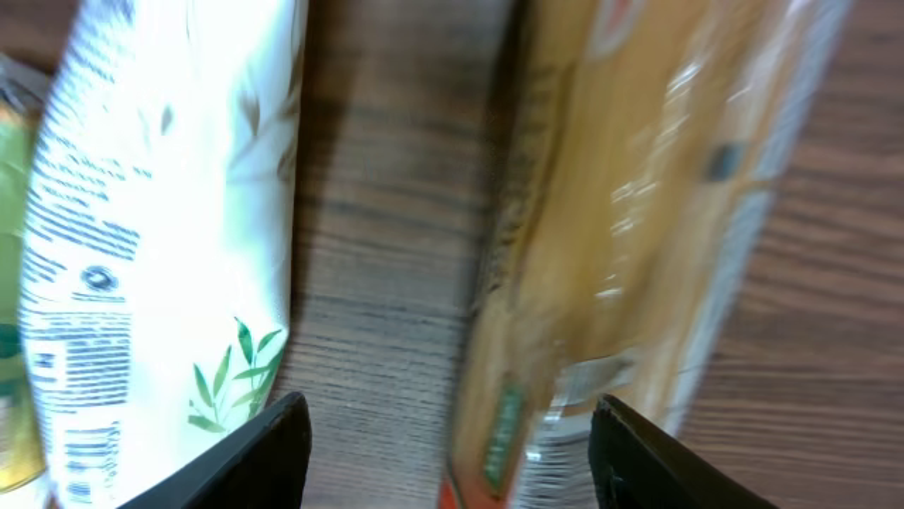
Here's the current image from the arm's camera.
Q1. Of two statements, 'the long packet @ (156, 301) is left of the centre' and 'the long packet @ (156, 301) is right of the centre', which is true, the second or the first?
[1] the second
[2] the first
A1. 2

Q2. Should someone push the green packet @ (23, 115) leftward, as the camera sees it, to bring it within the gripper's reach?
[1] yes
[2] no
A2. 2

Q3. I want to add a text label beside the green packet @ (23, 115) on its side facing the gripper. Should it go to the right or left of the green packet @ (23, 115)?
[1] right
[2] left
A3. 1

